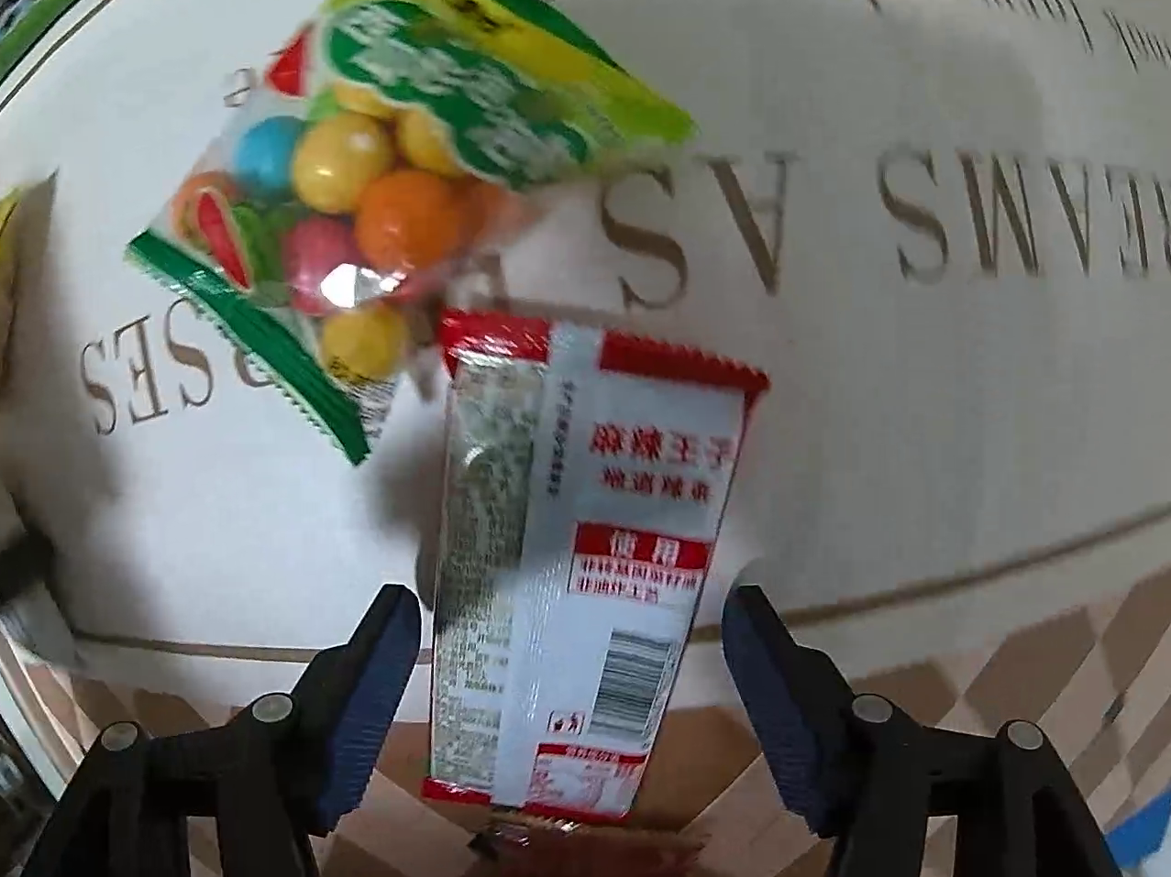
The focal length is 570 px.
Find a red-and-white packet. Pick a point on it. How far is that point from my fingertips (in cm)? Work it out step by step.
Where the fingertips would meet: pixel (572, 606), depth ~ 12.9 cm
Red-and-white packet: pixel (591, 444), depth ~ 10.7 cm
Forward = object depth - fingertip depth = 10.7 - 12.9 = -2.2 cm
Right of the fingertips ~ 0.3 cm
Down from the fingertips ~ -3.8 cm
Straight-line distance = sqrt(forward**2 + right**2 + down**2) = sqrt((-2.2)**2 + 0.3**2 + (-3.8)**2) = 4.4 cm
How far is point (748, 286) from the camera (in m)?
0.103
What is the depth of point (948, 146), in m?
0.088
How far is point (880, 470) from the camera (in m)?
0.109
